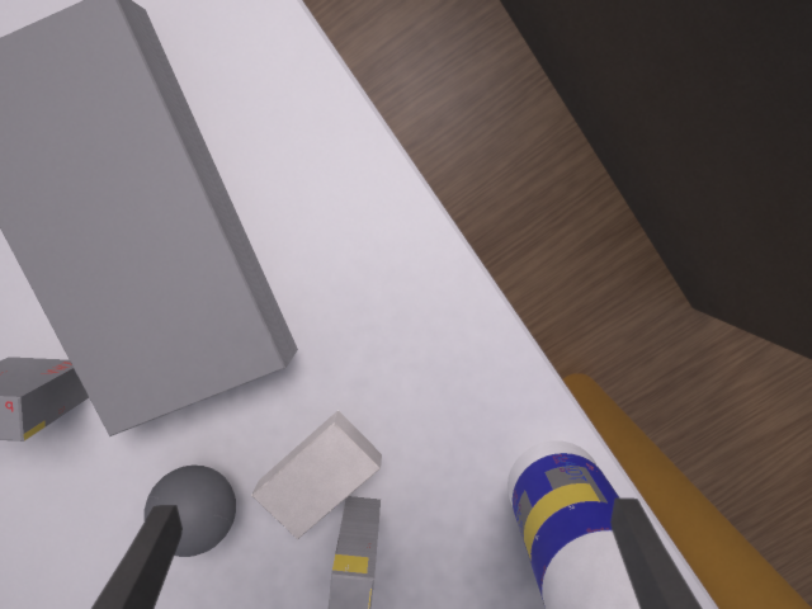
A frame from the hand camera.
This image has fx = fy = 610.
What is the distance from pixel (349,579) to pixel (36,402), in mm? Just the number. 156
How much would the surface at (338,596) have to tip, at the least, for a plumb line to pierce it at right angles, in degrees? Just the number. 1
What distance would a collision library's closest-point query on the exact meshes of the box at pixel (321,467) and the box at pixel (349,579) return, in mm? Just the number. 5
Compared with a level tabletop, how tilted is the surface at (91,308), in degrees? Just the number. 0
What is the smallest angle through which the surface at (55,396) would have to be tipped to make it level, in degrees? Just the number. 90
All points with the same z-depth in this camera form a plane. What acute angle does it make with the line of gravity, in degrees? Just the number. 79
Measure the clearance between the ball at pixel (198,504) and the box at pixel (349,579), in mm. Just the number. 53
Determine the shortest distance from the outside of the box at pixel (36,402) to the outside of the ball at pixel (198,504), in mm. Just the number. 54
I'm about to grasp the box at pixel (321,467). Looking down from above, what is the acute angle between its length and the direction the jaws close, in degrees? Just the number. 42
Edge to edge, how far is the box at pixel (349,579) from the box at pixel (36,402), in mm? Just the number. 141
